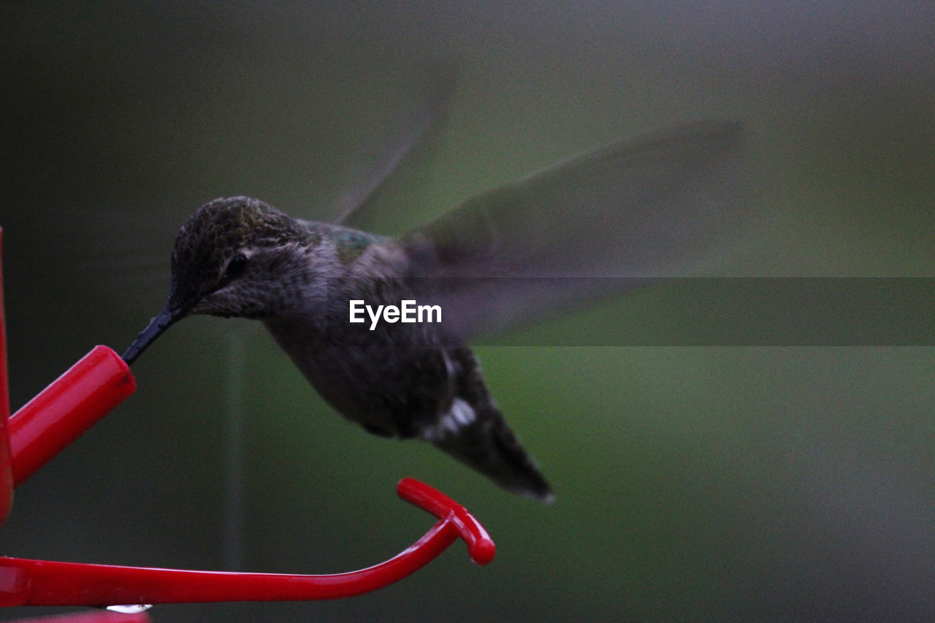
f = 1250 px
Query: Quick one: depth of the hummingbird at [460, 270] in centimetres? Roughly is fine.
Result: 28 centimeters
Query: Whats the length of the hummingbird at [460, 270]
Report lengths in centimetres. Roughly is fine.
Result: 14 centimeters
